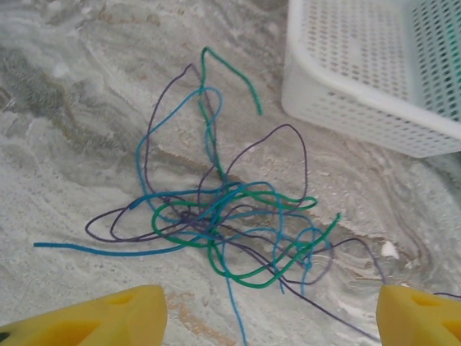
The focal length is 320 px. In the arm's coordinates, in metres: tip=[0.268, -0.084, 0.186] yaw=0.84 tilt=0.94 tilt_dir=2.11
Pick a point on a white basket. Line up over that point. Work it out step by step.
White basket: pixel (398, 66)
Spot straight below the gripper: (183, 320)
Offset right in the image ≈ 0.254 m
Offset up in the image ≈ 0.327 m
Image right, in the arm's axes = (cos(yaw), sin(yaw)) = (cos(0.84), sin(0.84)) = (0.667, 0.745)
Image up, in the arm's axes = (-sin(yaw), cos(yaw)) = (-0.745, 0.667)
Move = offset right × image right + offset up × image up = 0.254 × (0.667, 0.745) + 0.327 × (-0.745, 0.667) = (-0.074, 0.407) m
Goal = tip + move = (0.268, -0.084) + (-0.074, 0.407) = (0.194, 0.323) m
Distance to move = √((-0.074)² + 0.407²) = 0.414 m
Already lined up (within 0.02 m)? 0.414 ≥ 0.02, so no
